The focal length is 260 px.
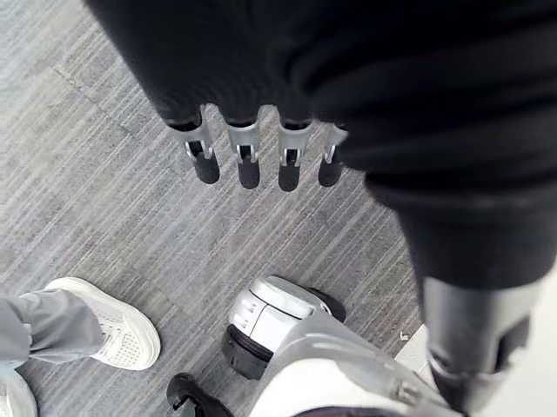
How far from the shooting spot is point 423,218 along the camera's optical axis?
0.224ft

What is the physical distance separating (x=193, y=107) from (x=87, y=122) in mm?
598

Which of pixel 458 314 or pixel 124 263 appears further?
pixel 124 263

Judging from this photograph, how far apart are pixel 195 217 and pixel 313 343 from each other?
0.456 meters

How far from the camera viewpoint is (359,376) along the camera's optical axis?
0.327ft

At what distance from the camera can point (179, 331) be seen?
0.528m

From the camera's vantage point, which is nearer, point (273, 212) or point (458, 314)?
point (458, 314)

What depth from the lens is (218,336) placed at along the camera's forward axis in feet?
1.738

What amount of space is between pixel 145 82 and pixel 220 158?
0.481 m

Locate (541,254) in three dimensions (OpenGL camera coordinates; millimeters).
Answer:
(65, -10, -68)

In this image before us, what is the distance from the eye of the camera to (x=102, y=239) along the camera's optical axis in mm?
528

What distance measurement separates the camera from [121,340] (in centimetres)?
47.7

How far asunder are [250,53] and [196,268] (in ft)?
1.712

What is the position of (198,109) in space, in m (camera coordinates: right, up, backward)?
(-0.036, 0.043, -0.107)

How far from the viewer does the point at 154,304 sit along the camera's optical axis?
528mm

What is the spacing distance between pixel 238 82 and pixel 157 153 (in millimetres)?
537

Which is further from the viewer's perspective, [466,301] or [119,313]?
[119,313]

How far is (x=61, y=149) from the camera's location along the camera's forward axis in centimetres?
53.0

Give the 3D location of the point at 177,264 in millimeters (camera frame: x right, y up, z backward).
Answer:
(-222, -97, -530)

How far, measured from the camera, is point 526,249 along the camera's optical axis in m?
0.066

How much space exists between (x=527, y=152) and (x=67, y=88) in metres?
0.738
